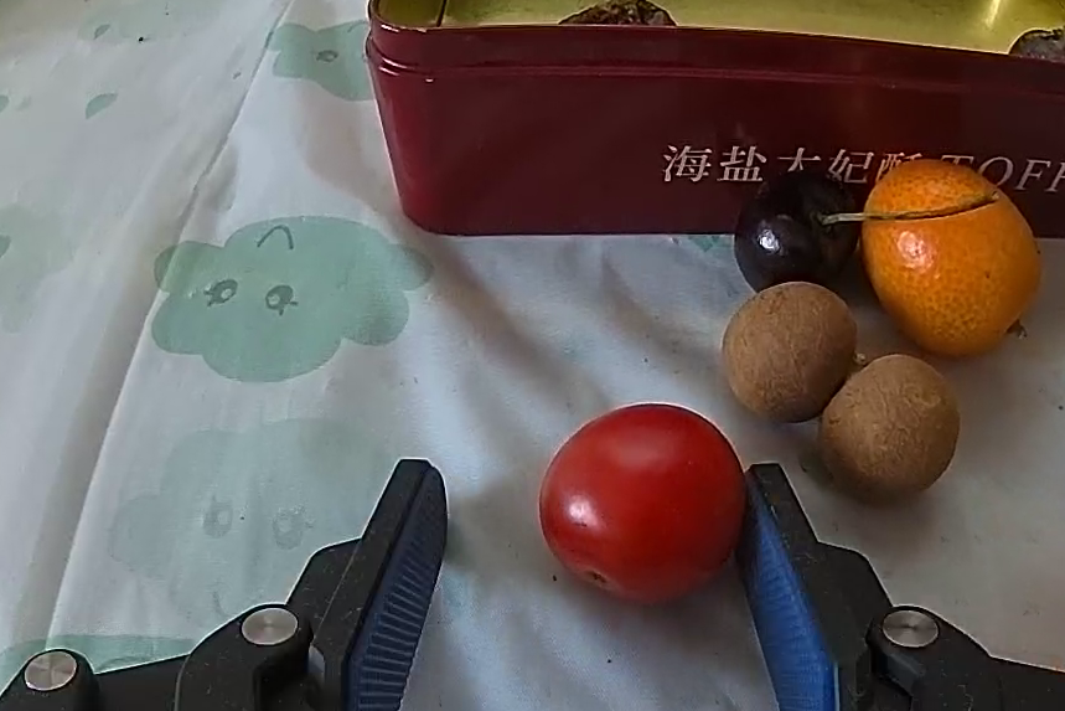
* **gripper opening for the red tomato:** 2.9 cm
* **closer: the red tomato or the dark wrinkled fruit seen at (784,240):** the red tomato
* **Distance (the red tomato seen at (646,491), the dark wrinkled fruit seen at (784,240)):** 6.0 cm
